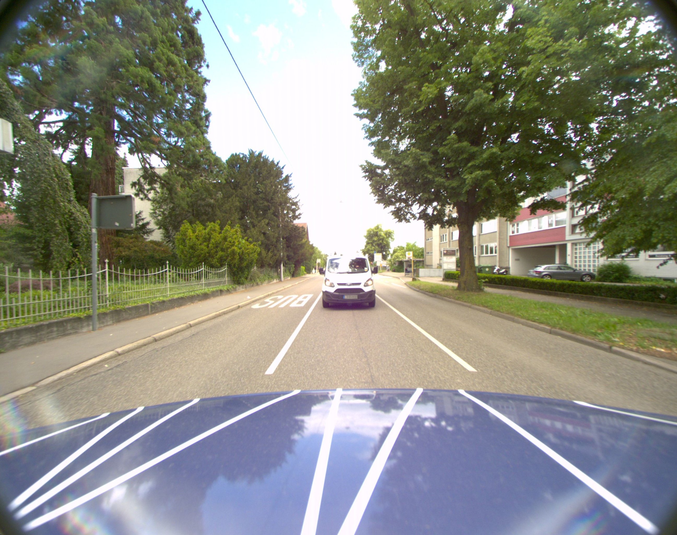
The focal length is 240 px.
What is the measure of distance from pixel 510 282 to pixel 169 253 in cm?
2157

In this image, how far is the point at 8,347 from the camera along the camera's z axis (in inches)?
170

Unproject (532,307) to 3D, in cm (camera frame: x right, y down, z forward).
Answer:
(638, 122, 789)

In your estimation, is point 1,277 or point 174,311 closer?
point 174,311

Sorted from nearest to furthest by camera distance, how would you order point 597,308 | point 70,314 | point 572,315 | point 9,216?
point 70,314, point 572,315, point 9,216, point 597,308

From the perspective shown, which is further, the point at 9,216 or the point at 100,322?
the point at 9,216

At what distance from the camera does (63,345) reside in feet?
16.7

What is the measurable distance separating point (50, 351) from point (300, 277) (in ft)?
90.5

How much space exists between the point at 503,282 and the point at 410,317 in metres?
10.7

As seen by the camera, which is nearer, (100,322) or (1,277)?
(100,322)

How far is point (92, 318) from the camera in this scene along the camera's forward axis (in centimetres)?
560

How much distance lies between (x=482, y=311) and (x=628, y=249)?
4.86 metres

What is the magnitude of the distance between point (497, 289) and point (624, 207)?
7608mm

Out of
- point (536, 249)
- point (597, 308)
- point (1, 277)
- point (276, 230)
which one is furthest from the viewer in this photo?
point (536, 249)

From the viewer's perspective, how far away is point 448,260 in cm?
2266

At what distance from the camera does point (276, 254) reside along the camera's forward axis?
2075 centimetres

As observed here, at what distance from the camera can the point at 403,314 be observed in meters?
8.00

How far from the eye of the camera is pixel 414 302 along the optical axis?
10714 mm

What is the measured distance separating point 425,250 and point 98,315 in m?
59.7

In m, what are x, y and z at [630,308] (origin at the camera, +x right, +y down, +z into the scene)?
(9.87, 1.32, 8.09)

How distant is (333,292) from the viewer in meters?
8.51

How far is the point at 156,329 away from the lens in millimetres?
6403

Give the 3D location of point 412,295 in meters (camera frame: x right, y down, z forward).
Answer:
(4.01, 1.42, 13.21)
